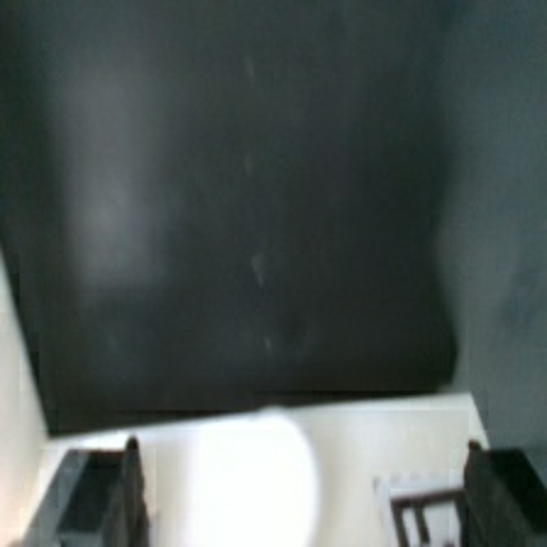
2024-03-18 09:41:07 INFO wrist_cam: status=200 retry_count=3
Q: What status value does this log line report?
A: The log line reports a status of 200.
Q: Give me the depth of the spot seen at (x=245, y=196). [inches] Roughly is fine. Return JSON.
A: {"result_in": 3}
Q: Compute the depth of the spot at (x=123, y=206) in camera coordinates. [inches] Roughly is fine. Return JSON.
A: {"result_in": 3}
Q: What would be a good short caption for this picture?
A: Blurry gripper view of a dark panel
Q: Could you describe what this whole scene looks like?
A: A large, dark, slightly shiny surface fills most of the view, with a grayer area along the right side. Below it is a pale surface with a bright white rounded shape and part of a black-and-white printed marker. Two dark gripper fingers show at the bottom corners, and the picture is rather blurry.
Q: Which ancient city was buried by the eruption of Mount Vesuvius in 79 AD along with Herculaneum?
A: Pompeii was buried along with Herculaneum in that eruption.
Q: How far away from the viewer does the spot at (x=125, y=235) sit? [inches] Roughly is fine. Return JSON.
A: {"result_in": 3}
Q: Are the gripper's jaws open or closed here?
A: Open
